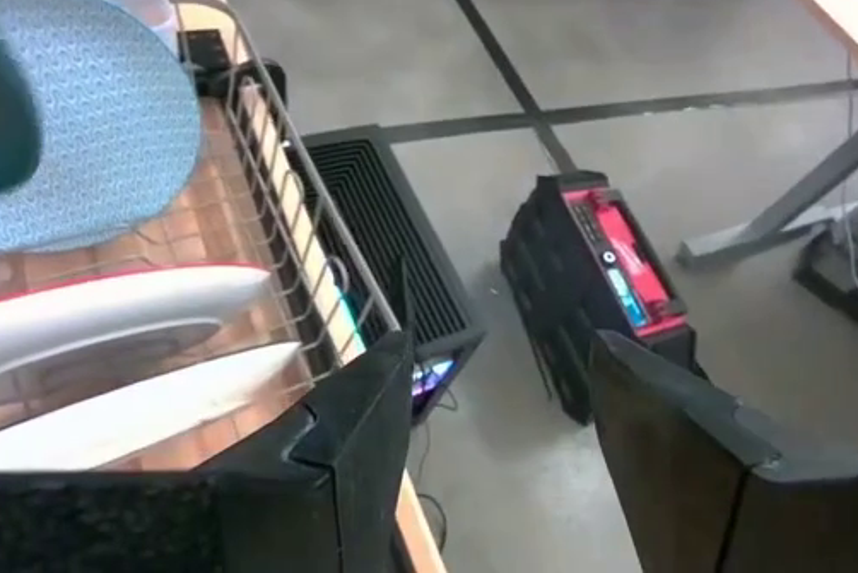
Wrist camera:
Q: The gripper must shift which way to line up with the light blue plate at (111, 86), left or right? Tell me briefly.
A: Looks like left.
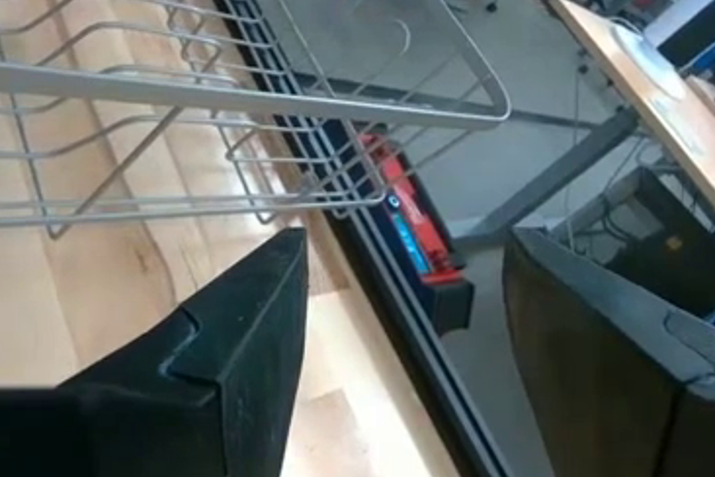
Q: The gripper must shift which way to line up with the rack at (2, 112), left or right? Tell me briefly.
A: Looks like left.
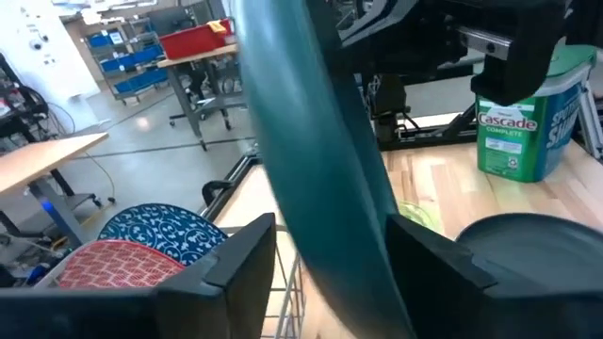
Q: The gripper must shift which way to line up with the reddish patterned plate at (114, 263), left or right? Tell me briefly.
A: Looks like left.
